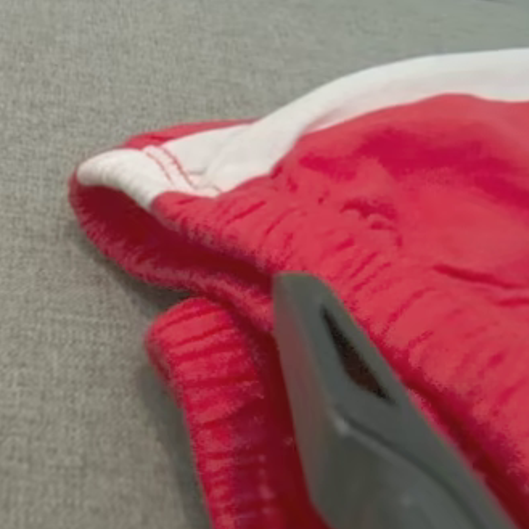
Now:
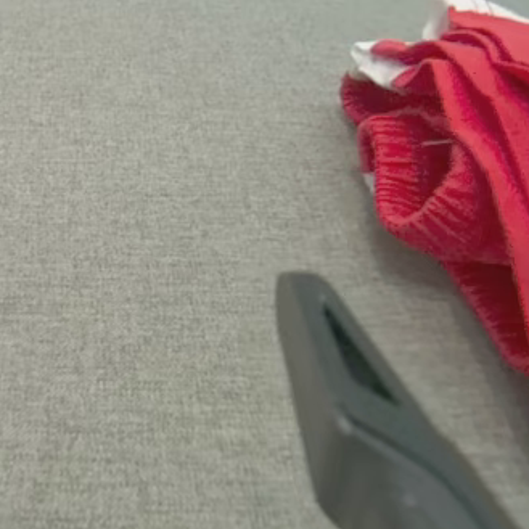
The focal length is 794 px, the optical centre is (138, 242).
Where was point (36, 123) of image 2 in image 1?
[31, 232]
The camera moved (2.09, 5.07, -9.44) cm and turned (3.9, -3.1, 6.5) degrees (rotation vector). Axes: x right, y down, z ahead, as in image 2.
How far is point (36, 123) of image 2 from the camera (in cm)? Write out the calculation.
Same point in image 1: (31, 232)
Lens distortion: small
Without the rotation = (31, 232) rotated by (-3.9, 3.1, -6.5) degrees = (77, 296)
Parallax in y = 296 - 123 = 173 px
Pixels from centre = 296 - 242 = 54 px
Depth = (focal length · move down - pixels from centre · move ahead) / parallax = (794 · 5.07 - 54 · (-9.44)) / 173 = (4025.58 - (-509.76)) / 173 = 4535.34 / 173 = 26.2 cm
